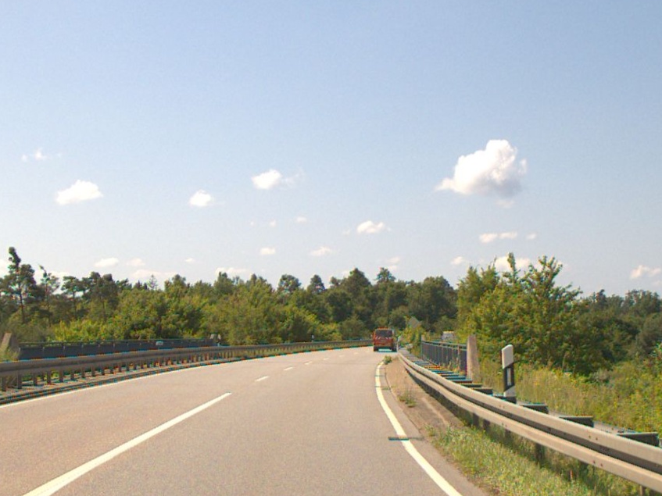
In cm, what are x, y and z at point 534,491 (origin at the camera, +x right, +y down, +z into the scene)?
(182, 208, 1122)

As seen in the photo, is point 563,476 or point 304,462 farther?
point 304,462

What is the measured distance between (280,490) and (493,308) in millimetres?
66121

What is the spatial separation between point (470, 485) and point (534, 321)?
59.8 m

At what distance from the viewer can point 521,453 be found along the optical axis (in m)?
14.3

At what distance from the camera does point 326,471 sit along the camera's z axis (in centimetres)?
1390

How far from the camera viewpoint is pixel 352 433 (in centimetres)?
1907

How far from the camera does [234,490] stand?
12.0 meters

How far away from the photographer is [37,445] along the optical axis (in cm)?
1653

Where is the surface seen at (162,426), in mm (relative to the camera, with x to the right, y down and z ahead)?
(-2647, 2675, 19723)

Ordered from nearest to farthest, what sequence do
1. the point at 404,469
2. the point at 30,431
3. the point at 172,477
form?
the point at 172,477, the point at 404,469, the point at 30,431

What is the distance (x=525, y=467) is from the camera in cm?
1267

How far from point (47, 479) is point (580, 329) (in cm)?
6150

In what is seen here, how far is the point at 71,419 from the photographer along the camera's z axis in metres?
21.5

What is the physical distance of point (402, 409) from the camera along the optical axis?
2474 centimetres

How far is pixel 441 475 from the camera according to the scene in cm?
1362

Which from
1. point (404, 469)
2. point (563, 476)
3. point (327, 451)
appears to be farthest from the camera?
point (327, 451)

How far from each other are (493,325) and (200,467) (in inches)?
2526

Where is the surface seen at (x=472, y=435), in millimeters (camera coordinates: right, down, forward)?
(1941, 2449, 17221)

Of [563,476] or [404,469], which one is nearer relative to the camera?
[563,476]

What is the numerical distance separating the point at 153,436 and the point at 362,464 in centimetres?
449

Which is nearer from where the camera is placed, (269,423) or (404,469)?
(404,469)

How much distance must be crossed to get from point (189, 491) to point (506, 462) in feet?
12.0
